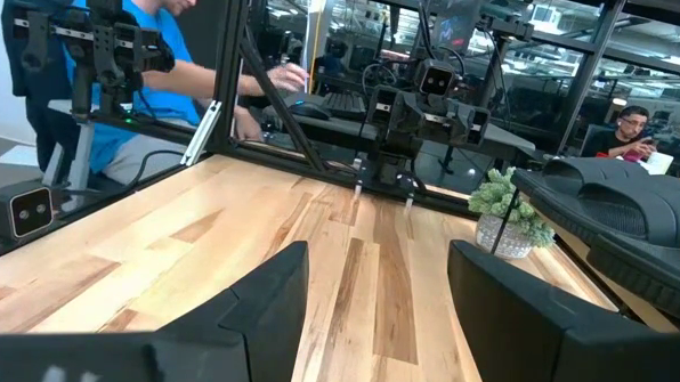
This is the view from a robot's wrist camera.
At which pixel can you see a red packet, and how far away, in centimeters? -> can't see any red packet
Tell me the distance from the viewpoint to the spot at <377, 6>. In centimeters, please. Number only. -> 318.9
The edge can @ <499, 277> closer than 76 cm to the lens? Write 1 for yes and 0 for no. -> no edge can visible
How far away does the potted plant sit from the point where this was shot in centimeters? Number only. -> 55.0
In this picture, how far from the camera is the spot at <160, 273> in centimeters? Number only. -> 38.0
